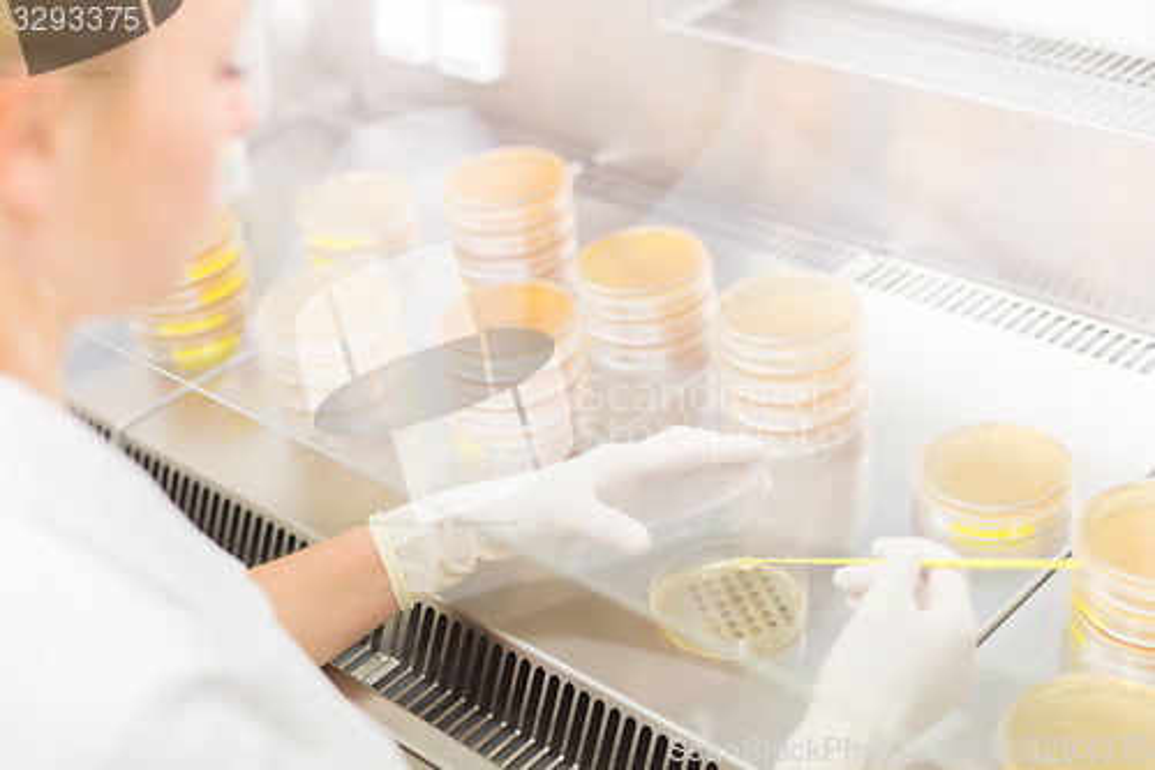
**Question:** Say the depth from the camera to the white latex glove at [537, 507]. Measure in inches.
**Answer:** Around 48.0in.

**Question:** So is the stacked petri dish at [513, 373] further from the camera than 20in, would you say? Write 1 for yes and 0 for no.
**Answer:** 1

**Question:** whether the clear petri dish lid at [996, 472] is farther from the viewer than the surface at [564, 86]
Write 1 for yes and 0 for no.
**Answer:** 0

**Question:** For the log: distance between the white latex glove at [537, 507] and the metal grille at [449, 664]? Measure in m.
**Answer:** It's about 0.122m.

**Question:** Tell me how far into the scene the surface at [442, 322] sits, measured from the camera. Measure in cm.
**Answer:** Roughly 132.0cm.

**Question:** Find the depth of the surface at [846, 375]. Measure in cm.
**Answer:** Somewhere near 126.0cm.

